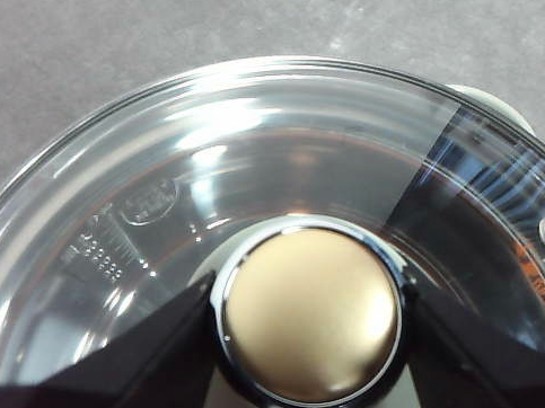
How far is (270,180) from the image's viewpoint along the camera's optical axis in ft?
0.692

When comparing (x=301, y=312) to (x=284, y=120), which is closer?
(x=301, y=312)

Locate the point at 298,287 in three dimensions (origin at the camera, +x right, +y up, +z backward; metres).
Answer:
(0.005, -0.018, -0.108)

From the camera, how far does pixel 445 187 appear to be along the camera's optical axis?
191 mm

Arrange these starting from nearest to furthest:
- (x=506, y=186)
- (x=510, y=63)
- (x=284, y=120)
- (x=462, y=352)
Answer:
(x=462, y=352)
(x=506, y=186)
(x=284, y=120)
(x=510, y=63)

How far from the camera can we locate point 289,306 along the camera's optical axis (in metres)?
0.107

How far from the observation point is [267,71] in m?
0.202

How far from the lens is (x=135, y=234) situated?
20.6 centimetres

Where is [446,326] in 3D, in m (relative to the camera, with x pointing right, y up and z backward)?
(0.033, -0.023, -0.096)

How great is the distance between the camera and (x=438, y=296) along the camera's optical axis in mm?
110

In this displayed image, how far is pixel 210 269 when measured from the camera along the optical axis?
0.133 metres

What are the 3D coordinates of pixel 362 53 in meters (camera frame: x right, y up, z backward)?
(0.072, 0.121, -0.403)

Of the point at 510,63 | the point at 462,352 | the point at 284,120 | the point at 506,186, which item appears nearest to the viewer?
the point at 462,352

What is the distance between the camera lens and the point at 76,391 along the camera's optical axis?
0.071m

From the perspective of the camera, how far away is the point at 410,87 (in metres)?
0.193

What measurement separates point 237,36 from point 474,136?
275 millimetres

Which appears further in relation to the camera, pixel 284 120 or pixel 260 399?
pixel 284 120

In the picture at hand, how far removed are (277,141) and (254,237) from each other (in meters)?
0.097

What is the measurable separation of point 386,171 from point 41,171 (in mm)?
126

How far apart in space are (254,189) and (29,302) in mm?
90

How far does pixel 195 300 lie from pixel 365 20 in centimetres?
36.3

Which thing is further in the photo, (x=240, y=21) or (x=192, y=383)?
(x=240, y=21)

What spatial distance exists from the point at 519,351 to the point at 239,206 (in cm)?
14.1
